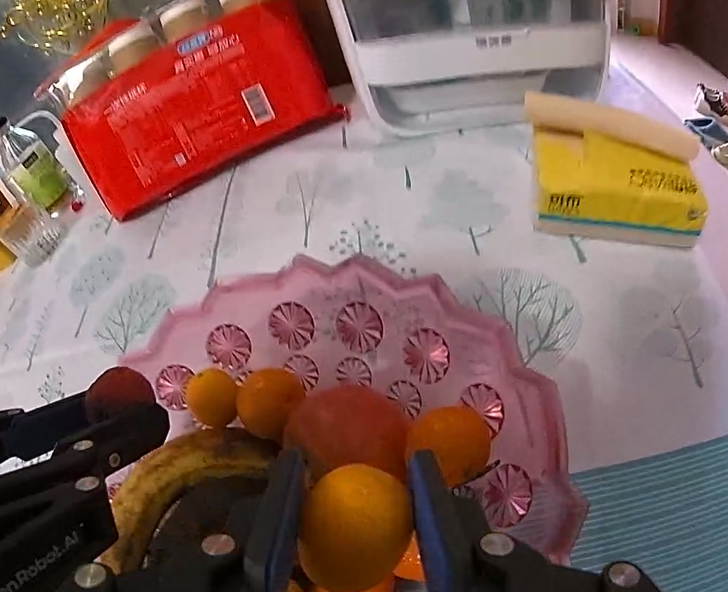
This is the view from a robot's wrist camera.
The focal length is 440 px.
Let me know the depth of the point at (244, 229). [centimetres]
39.5

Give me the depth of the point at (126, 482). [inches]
7.9

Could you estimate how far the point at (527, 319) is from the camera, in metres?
0.271

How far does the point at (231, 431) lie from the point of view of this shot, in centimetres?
23.4

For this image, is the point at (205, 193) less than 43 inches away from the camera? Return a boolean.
true

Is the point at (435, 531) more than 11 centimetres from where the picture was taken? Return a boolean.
false

